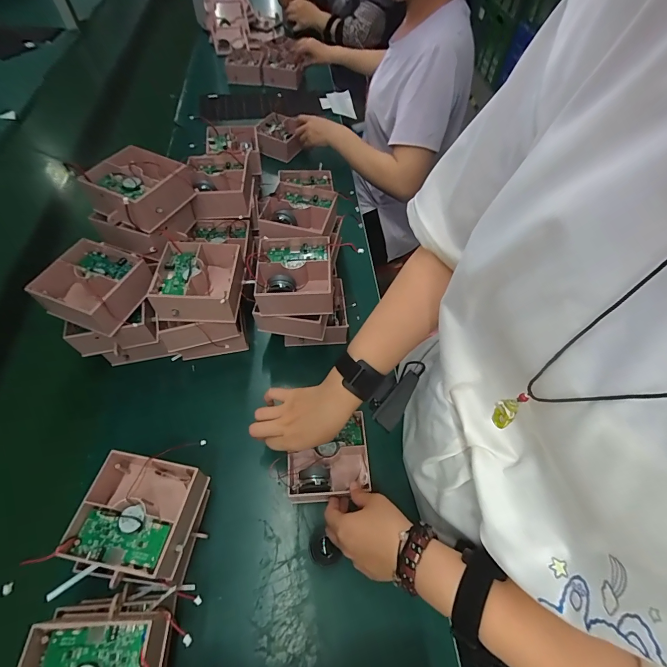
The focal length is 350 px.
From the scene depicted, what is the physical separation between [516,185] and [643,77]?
0.228 ft

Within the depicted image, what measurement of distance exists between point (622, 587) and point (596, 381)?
111 millimetres

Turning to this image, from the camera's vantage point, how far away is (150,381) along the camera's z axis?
2.894ft

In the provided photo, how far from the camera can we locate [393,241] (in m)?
0.955

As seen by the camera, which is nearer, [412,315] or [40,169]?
[412,315]

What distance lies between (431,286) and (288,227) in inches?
9.62

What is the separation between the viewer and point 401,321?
0.369m

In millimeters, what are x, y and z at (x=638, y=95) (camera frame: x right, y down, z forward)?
(140, -109, 159)

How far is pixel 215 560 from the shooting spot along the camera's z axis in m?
0.406

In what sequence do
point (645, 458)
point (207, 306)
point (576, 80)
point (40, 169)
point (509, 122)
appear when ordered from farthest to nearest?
point (40, 169)
point (207, 306)
point (509, 122)
point (576, 80)
point (645, 458)

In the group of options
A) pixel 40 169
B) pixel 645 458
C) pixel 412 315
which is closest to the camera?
pixel 645 458

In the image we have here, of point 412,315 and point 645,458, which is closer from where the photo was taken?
point 645,458

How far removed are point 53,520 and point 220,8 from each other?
1.515 m

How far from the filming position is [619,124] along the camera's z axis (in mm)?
166

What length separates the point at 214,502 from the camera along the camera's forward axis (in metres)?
0.445

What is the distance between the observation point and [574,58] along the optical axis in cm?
18.8

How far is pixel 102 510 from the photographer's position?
0.349 metres

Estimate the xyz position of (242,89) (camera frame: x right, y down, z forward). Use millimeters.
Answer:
(-260, -697, 993)

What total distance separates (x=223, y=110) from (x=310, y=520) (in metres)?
1.078

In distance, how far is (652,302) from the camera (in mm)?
158

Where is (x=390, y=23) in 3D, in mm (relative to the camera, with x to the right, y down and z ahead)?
(178, -966, 1082)

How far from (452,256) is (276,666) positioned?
451 millimetres

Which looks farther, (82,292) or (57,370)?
(57,370)
